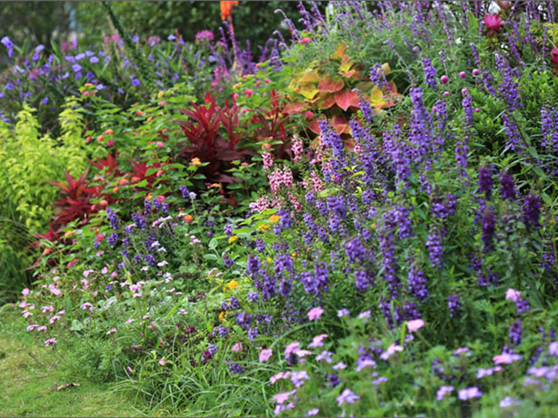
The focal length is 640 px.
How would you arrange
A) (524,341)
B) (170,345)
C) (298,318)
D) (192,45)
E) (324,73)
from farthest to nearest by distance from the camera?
1. (192,45)
2. (324,73)
3. (170,345)
4. (298,318)
5. (524,341)

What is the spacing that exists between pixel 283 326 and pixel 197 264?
4.11 feet

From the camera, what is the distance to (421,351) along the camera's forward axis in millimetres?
2411

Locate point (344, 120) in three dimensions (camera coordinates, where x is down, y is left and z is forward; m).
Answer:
(-0.65, -0.48, 4.66)

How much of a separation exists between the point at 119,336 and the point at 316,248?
134 cm

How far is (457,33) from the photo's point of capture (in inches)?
182

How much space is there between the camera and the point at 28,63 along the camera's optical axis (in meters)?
7.34

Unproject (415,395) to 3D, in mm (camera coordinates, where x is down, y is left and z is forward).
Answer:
(615, -450, 2093)

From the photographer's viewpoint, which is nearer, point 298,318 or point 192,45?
point 298,318

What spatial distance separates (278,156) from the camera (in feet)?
15.0

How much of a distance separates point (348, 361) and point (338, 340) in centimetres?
10

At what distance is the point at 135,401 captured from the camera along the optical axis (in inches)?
120

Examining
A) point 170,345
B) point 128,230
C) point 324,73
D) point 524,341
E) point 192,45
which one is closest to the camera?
point 524,341

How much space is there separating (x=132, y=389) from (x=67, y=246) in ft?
6.17

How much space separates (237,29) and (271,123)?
18.9ft

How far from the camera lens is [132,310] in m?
3.70

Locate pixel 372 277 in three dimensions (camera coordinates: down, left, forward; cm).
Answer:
(27, -37, 250)

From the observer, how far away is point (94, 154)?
18.5 feet

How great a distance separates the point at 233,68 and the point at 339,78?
2600mm

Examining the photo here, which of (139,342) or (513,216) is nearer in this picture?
(513,216)

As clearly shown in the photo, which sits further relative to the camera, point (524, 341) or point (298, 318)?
point (298, 318)

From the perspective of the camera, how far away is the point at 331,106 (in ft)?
15.2

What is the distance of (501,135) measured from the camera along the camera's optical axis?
3602mm
